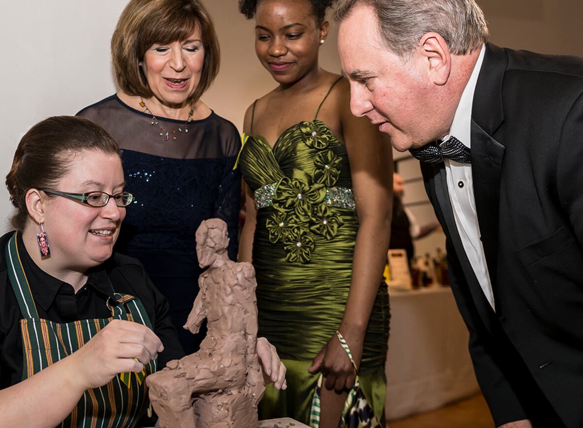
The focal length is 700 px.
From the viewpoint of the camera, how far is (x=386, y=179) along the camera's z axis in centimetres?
230

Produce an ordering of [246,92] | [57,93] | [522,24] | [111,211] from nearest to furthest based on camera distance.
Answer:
[111,211] → [57,93] → [246,92] → [522,24]

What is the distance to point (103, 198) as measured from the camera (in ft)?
5.36

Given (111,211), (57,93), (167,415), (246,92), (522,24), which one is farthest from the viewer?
(522,24)

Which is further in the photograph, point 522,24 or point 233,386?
point 522,24

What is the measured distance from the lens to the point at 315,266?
234 cm

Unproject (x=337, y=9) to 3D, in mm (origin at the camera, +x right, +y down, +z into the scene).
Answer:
(109, -488, 1666)

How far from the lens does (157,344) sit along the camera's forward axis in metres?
1.34

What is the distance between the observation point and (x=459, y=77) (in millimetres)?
1534

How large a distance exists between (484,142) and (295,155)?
953mm

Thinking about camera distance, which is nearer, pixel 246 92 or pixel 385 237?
pixel 385 237

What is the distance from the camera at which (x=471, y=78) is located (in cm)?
155

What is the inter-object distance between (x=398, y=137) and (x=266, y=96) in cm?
113

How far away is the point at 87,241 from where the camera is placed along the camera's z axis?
163 cm

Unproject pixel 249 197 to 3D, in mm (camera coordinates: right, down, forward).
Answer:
(-155, -60, 2593)

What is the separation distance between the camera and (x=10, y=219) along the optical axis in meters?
1.95

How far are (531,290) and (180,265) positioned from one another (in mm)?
1107

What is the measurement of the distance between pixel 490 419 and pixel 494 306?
147 inches

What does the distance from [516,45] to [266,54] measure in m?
6.94

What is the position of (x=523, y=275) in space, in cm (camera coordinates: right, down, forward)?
(48, 13, 145)

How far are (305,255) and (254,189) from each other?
1.03 feet

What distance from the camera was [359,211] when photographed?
7.58 ft

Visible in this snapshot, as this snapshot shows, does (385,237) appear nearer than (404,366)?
Yes
